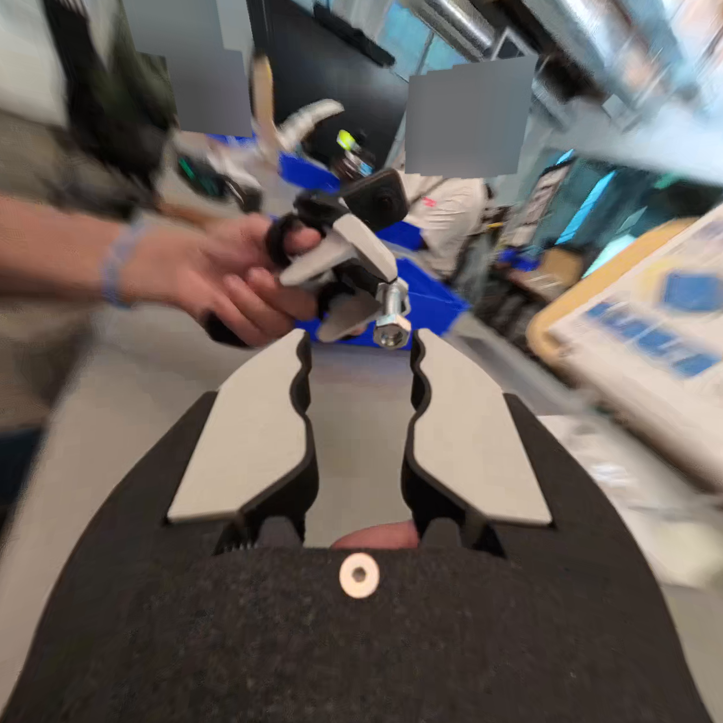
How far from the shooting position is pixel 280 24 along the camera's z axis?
2.794m

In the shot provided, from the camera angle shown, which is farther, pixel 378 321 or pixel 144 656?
pixel 378 321

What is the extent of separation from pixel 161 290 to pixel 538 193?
4.428 ft

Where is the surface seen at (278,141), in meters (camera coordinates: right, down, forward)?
(-0.519, -1.382, 1.966)

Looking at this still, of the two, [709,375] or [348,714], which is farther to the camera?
[709,375]

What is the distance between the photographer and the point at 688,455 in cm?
28.0

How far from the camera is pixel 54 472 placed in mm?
200

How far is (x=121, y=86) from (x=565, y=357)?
7.595ft

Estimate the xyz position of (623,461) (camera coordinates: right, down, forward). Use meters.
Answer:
(0.394, 0.149, 0.477)

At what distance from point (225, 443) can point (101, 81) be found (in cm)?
241.3

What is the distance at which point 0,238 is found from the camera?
9.47 inches

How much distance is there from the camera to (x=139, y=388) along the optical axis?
10.72 inches

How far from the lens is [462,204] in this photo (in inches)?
48.35

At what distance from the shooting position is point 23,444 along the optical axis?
0.316 meters

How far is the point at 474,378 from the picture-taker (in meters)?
0.098

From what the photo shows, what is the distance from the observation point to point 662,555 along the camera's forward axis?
334mm

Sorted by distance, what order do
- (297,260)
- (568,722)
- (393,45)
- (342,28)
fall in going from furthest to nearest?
(393,45), (342,28), (297,260), (568,722)

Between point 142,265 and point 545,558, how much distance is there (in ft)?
0.995

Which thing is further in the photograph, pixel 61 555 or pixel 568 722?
pixel 61 555

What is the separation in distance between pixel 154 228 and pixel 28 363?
2.450 ft

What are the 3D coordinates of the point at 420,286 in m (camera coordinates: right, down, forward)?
(0.114, -0.145, 0.606)

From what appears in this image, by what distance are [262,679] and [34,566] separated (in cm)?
20.7

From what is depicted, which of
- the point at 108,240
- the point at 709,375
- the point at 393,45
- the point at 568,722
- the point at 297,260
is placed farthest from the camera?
the point at 393,45
